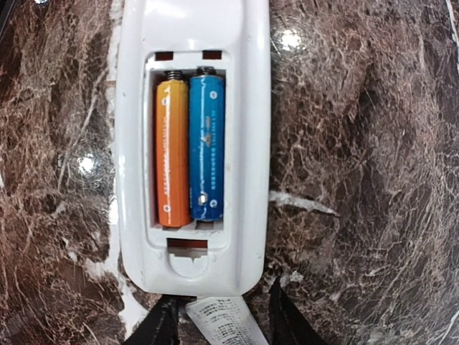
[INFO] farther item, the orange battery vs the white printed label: the white printed label
